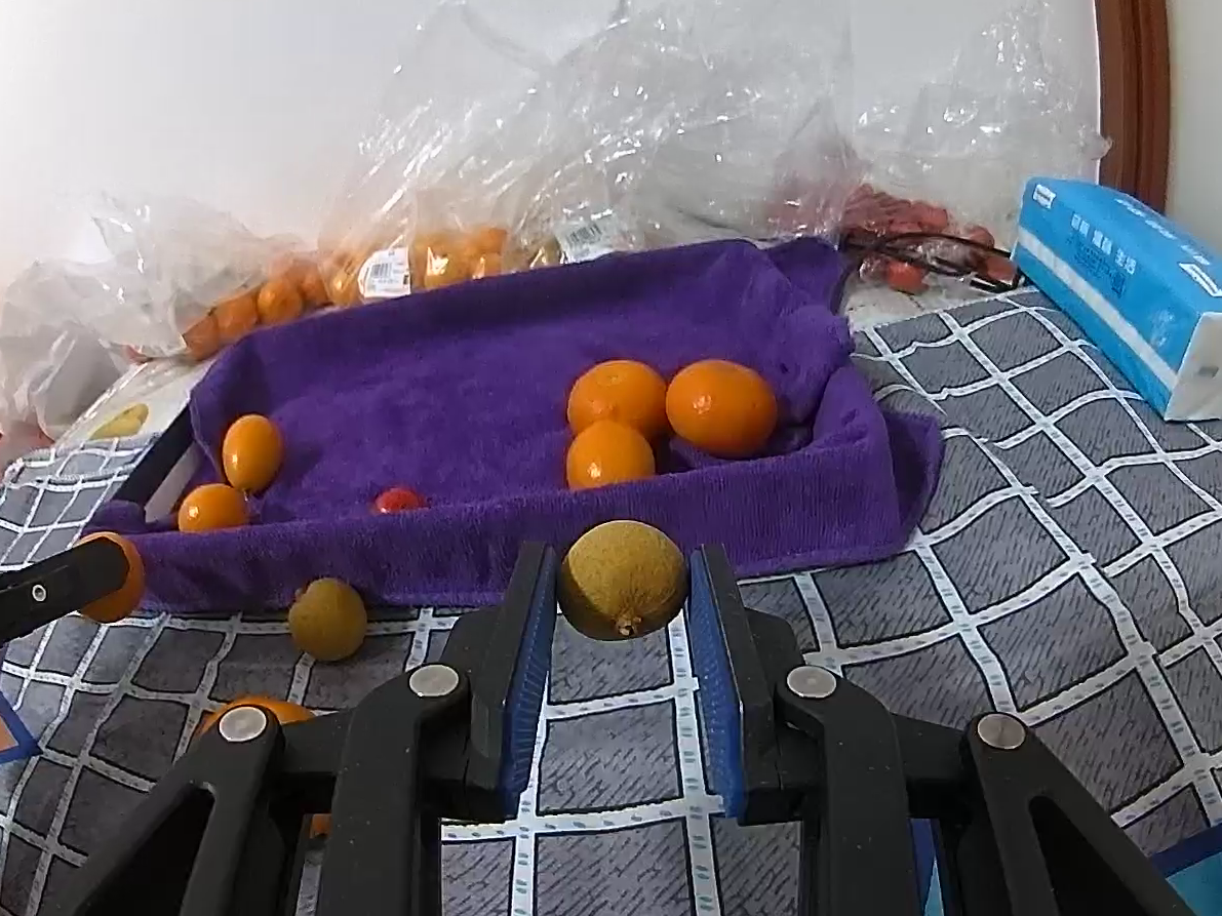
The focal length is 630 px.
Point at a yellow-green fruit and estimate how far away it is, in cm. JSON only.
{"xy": [624, 584], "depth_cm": 11.0}
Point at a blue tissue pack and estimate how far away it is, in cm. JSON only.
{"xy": [1149, 329], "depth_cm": 20.0}
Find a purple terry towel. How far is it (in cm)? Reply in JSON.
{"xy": [436, 394], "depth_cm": 32.0}
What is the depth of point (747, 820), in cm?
6.5
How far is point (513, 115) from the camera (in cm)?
42.9
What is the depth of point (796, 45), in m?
0.281
